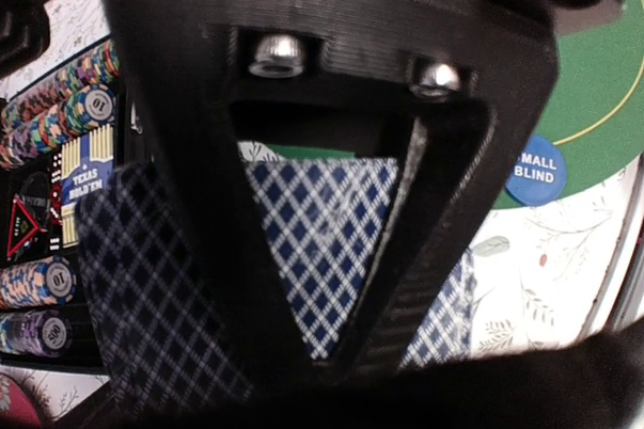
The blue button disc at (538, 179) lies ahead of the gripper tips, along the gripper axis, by 12.1cm.
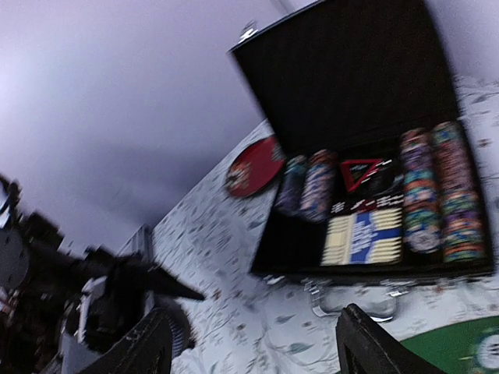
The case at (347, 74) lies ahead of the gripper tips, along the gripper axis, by 29.2cm.
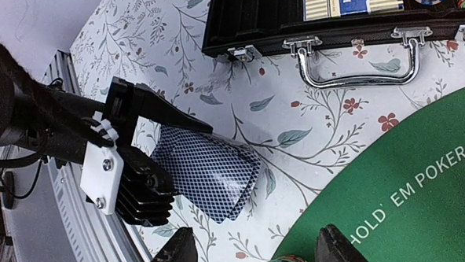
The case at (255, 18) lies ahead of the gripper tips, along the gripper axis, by 20.4cm.
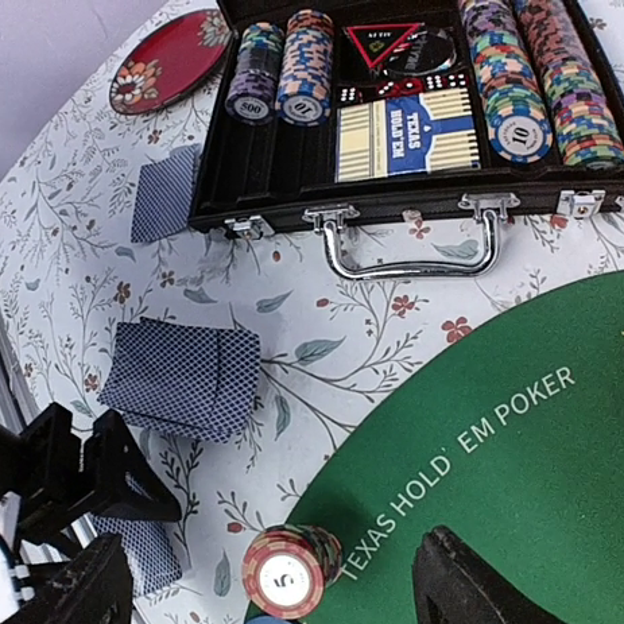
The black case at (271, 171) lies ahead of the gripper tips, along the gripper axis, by 25.6cm.
